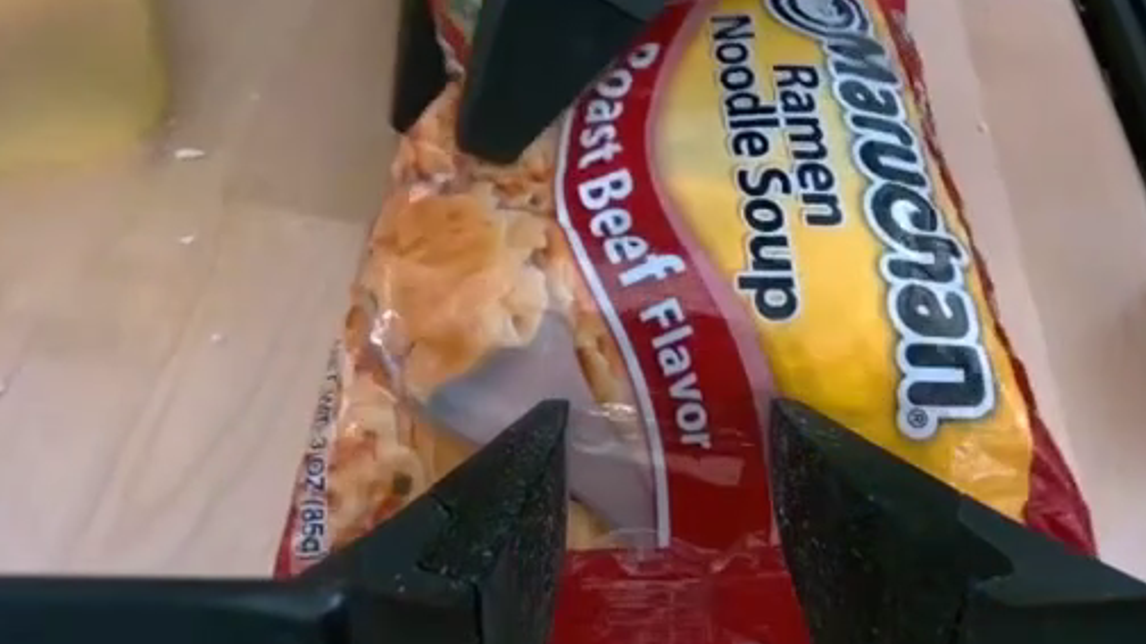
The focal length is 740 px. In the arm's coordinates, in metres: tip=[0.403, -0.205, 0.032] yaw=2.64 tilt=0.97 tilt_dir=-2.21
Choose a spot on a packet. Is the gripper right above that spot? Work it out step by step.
Packet: pixel (776, 315)
Where the gripper would land: (651, 449)
Gap right in the picture: about 0.017 m
Gap up in the picture: about 0.019 m
Picture right, in the arm's axes = (cos(yaw), sin(yaw)) = (cos(2.64), sin(2.64)) = (-0.877, 0.481)
Picture up, in the arm's axes = (-sin(yaw), cos(yaw)) = (-0.481, -0.877)
Move = gap right * picture right + gap up * picture up = 0.017 * (-0.877, 0.481) + 0.019 * (-0.481, -0.877) = (-0.024, -0.008) m
New position = tip + move = (0.403, -0.205) + (-0.024, -0.008) = (0.379, -0.213) m
Distance to move = sqrt((-0.024)^2 + (-0.008)^2) = 0.025 m
Lined up (within 0.02 m)? 0.025 >= 0.02, so no
